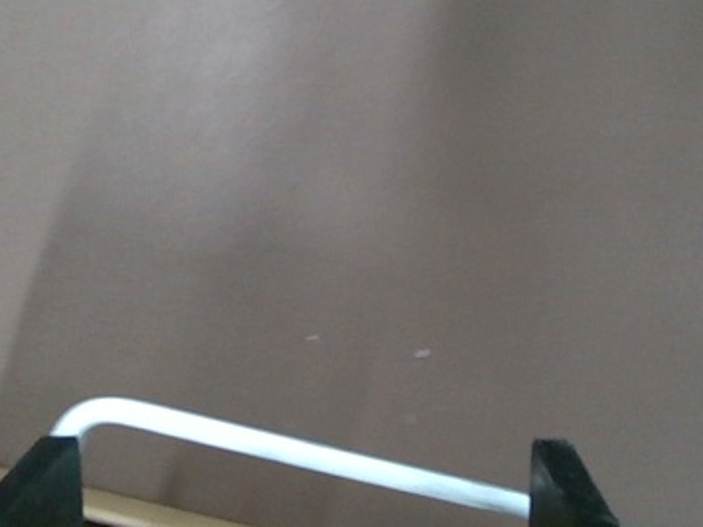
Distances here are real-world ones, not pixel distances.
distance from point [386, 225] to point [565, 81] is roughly 0.13 m
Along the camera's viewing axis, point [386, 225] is 0.39 m out.
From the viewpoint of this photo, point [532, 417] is 0.39 m away.
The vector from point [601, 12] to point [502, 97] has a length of 0.07 m.
